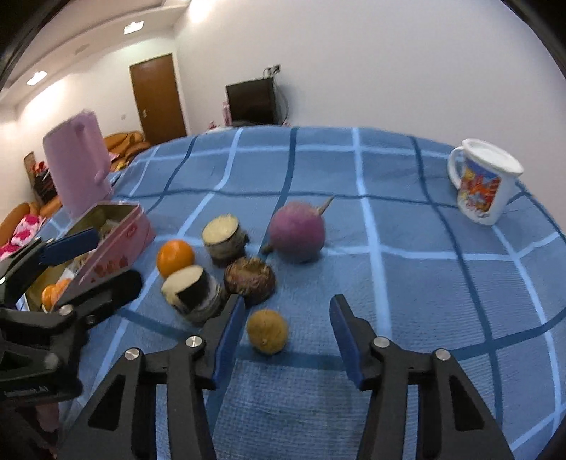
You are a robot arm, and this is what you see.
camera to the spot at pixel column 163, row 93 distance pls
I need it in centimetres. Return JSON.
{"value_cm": 284.8}
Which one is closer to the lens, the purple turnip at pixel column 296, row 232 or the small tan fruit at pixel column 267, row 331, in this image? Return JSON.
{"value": "small tan fruit"}
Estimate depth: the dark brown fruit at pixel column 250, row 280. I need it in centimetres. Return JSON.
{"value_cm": 15.5}
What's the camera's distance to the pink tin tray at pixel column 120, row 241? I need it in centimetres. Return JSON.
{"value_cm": 18.6}
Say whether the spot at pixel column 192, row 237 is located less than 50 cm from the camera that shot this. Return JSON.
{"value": true}
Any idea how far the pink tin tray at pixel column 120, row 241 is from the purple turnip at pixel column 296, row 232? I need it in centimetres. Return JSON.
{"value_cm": 19.0}
